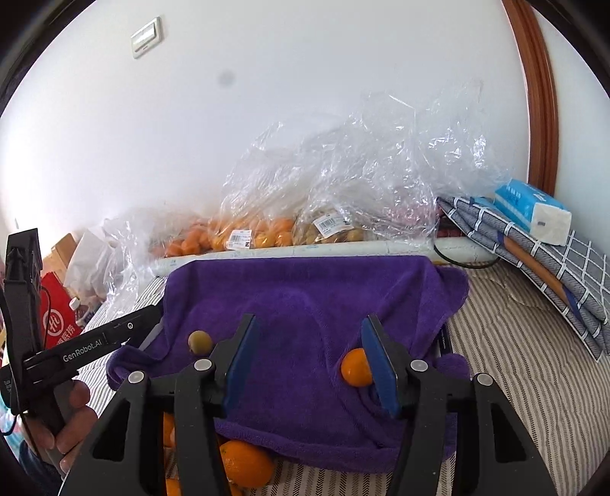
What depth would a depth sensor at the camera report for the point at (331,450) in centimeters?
10.4 cm
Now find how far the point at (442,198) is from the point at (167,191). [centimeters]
54.7 cm
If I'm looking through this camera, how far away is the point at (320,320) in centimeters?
23.0 cm
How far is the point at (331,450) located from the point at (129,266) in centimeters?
41.7 cm
